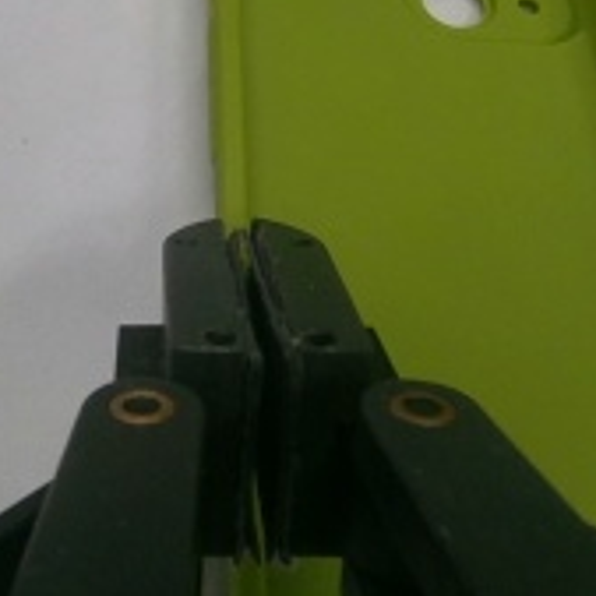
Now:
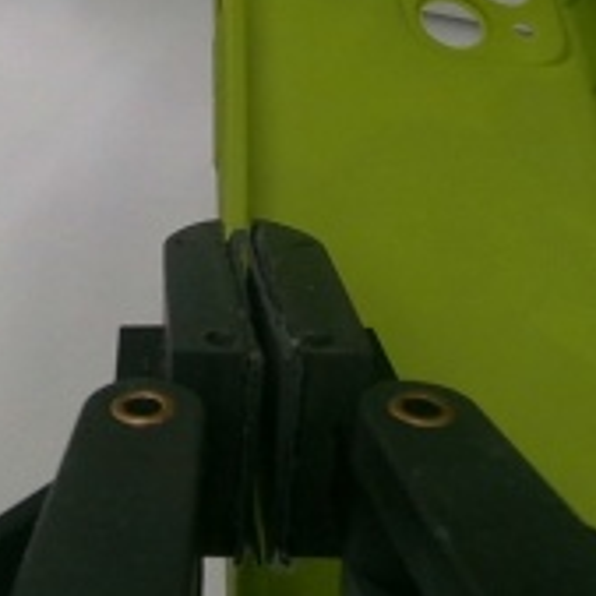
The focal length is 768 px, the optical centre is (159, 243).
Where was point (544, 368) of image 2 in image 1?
moved
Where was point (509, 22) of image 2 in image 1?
moved
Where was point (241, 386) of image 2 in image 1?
on the gripper
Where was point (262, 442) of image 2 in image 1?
on the gripper
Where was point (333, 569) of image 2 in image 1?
on the gripper
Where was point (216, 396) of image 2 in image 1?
on the gripper
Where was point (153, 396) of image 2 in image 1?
on the gripper
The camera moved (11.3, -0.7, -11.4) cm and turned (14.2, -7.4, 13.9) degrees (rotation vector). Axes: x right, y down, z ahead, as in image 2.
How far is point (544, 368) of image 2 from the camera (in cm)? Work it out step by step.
Match in image 1: it moved, so can't triangulate
Depth by eye ~ 10.0 cm
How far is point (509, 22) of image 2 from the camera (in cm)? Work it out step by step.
Match in image 1: it moved, so can't triangulate
Depth by eye ~ 14.2 cm
